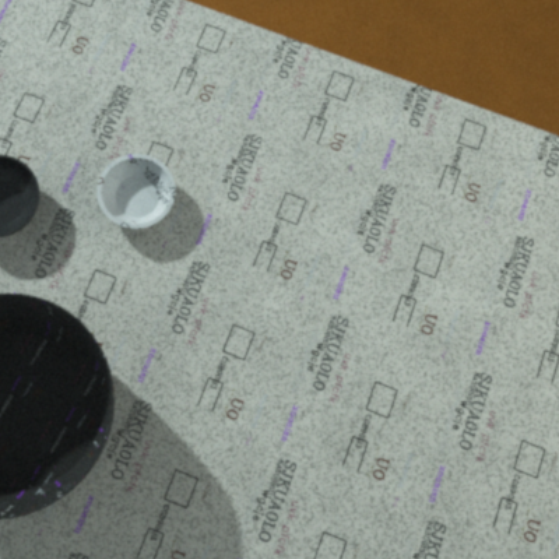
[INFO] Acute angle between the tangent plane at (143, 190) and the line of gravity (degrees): 90°
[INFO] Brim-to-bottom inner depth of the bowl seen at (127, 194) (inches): 0.7 inches
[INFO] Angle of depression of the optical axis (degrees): 77°
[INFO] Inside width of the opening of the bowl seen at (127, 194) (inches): 2.8 inches
